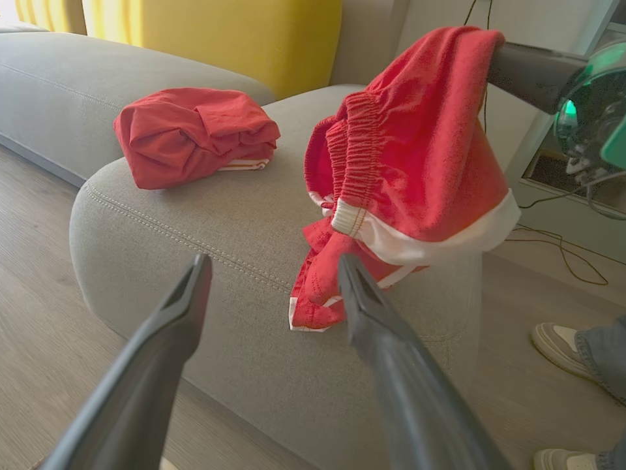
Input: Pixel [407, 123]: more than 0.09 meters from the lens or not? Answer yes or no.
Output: yes
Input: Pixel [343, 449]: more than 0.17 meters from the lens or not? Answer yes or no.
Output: yes
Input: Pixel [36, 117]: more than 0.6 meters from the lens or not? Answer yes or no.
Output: yes
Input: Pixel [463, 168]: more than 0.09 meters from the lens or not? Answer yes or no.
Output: yes
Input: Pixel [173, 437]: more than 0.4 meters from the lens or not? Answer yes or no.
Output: yes
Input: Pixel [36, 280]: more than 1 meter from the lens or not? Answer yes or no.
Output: no
